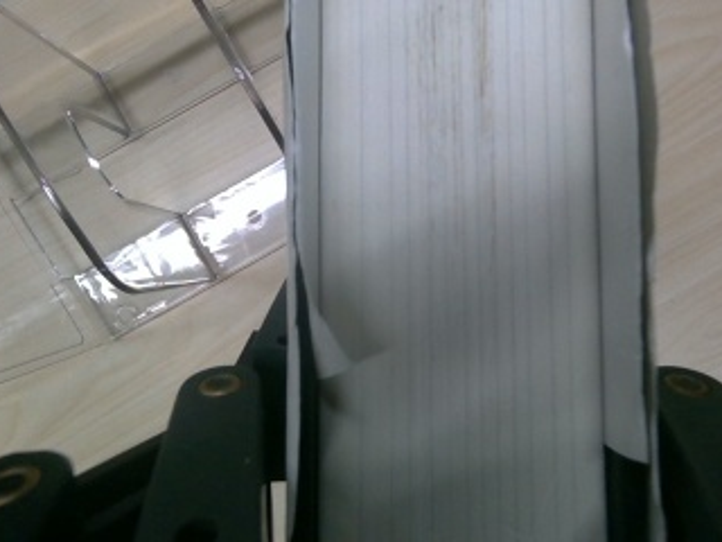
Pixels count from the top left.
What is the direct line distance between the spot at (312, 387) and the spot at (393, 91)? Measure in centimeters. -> roughly 4.3 centimeters
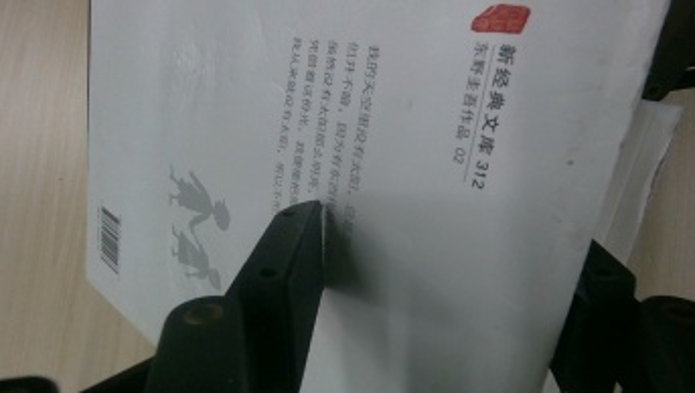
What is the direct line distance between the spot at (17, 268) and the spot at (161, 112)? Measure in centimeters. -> roughly 19.6 centimeters
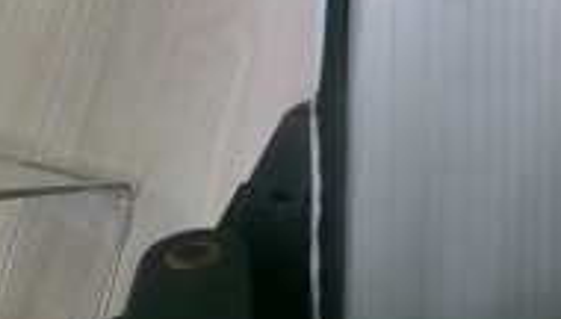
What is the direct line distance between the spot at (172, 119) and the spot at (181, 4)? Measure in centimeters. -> roughly 5.1 centimeters
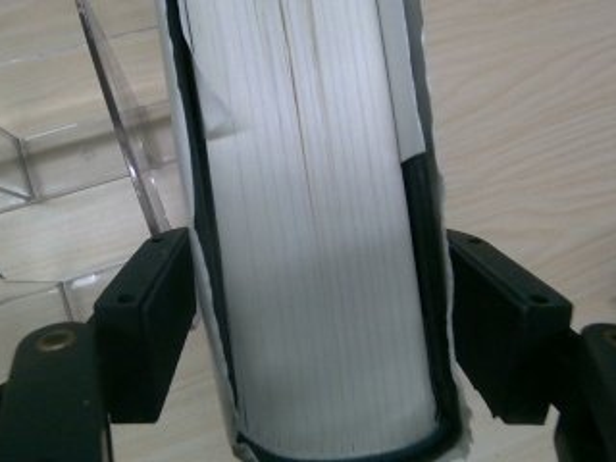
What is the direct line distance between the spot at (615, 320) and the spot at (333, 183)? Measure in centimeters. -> roughly 33.4 centimeters
